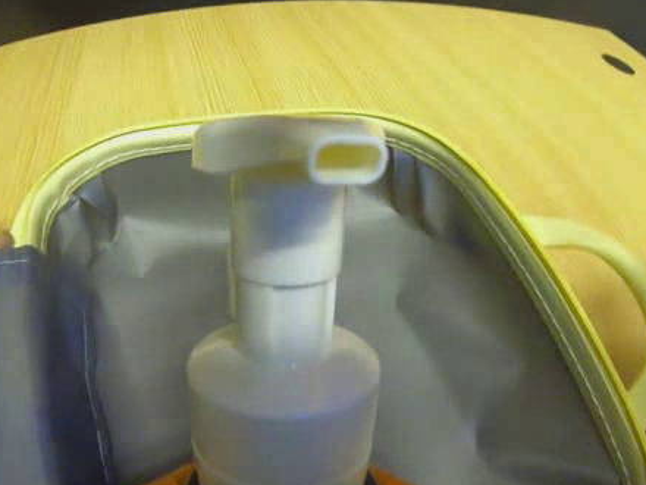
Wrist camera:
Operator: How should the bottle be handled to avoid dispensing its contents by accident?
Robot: Hold it by its body and avoid pressing down on the pump head.
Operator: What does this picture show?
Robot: A translucent bottle with a white pump top is in front of an open, grey-lined bag with pale yellow trim on a light wooden table.
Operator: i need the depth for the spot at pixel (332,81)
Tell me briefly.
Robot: 42.3 centimeters or so.
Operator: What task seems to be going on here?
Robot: A pump bottle seems to be being put into or taken out of an open bag.
